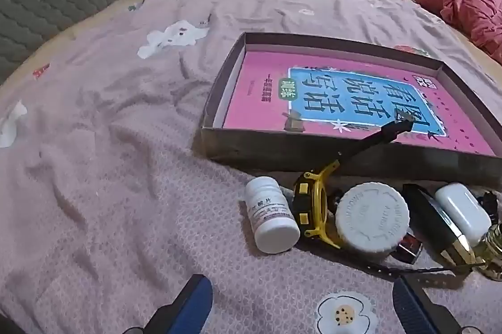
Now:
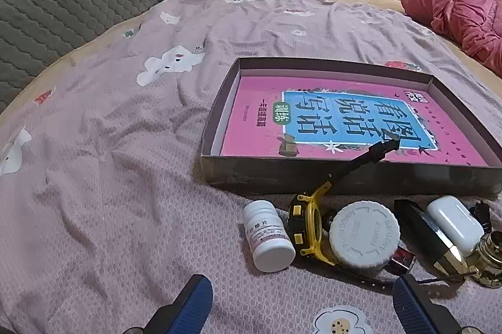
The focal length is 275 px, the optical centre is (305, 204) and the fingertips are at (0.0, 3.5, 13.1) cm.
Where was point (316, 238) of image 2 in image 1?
[322, 219]
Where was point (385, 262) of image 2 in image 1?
[392, 248]
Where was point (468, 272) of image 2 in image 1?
[475, 263]
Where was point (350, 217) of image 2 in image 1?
[358, 198]
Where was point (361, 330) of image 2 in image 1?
[365, 318]
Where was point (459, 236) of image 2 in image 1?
[466, 225]
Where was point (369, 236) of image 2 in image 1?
[377, 220]
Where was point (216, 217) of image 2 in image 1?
[217, 194]
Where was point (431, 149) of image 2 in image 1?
[440, 135]
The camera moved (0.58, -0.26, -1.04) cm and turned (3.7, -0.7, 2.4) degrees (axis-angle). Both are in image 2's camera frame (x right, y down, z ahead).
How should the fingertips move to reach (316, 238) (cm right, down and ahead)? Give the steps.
In image 1: (322, 219)
Lens distortion: small
Corrected for the turn = (322, 219) rotated by (-3.7, 0.7, -2.4) degrees = (326, 236)
Shift in x = 326 - 316 = 10 px
Pixels from centre = 326 - 305 = 21 px
Depth = (focal length * move right - pixels from centre * move ahead) / shift = (275 * 0.58 - 21 * (-1.04)) / 10 = (159.5 - (-21.84)) / 10 = 181.34 / 10 = 18.1 cm
Right of the camera = (x - centre x) * depth / focal length = (316 - 305) * 18.1 / 275 = 0.7 cm
Down from the camera = (y - centre y) * depth / focal length = (238 - 204) * 18.1 / 275 = 2.2 cm
Offset = (right, down, depth) - fingertips = (0.7, 2.2, 18.1) - (0.0, 3.5, 13.1) = (0.7, -1.3, 5.0) cm
Between the fingers? no
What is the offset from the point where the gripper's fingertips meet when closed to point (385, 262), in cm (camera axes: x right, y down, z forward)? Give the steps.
In image 1: (392, 248)
Lens distortion: small
Corrected for the turn = (392, 248) rotated by (-3.7, 0.7, -2.4) degrees = (399, 263)
Shift in x = 399 - 385 = 14 px
Pixels from centre = 399 - 305 = 94 px
Depth = (focal length * move right - pixels from centre * move ahead) / shift = (275 * 0.58 - 94 * (-1.04)) / 14 = (159.5 - (-97.76)) / 14 = 257.26 / 14 = 18.4 cm
Right of the camera ≈ 5.6 cm
Down from the camera ≈ 4.1 cm
Offset = (right, down, depth) - fingertips = (5.6, 4.1, 18.4) - (0.0, 3.5, 13.1) = (5.6, 0.6, 5.3) cm
Between the fingers? no
